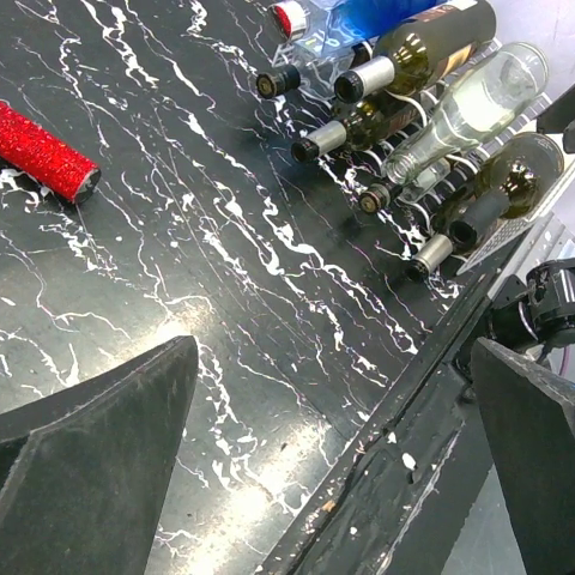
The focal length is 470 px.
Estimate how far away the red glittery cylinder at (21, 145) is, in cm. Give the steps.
Real size ≈ 4.1 cm
Edges: (10, 163), (36, 123)
Size in pixels = √((36 - 10)² + (163 - 123)²) = 48 px
Distance from the camera = focal length × real size / size in pixels = 470 × 4.1 / 48 = 40.1 cm
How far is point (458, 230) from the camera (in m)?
0.45
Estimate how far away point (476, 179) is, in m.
0.51
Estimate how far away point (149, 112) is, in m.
0.50
